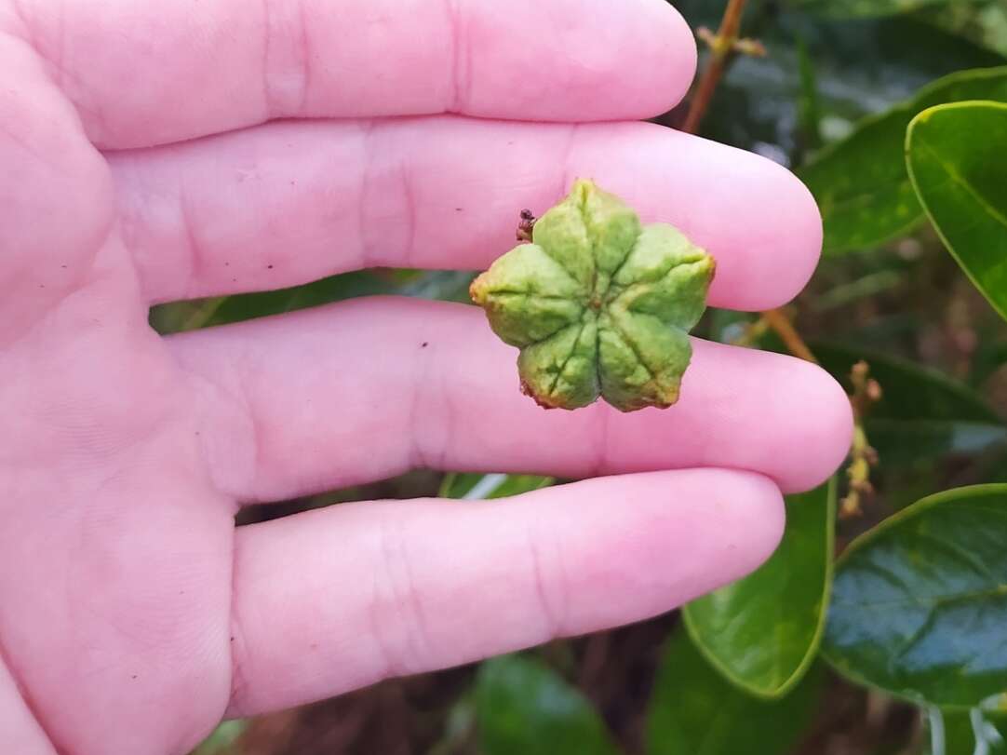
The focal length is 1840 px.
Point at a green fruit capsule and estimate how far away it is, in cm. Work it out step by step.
Pixel: (597, 303)
Edge pixels: (505, 252), (689, 357)
Apparent size = √((689 − 505)² + (357 − 252)²) = 212 px
True size ≈ 2.7 cm
Distance from the camera = focal length × true size / apparent size = 1840 × 2.7 / 212 = 23.4 cm
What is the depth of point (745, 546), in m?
0.247
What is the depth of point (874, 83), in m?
0.294
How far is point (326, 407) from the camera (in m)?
0.265
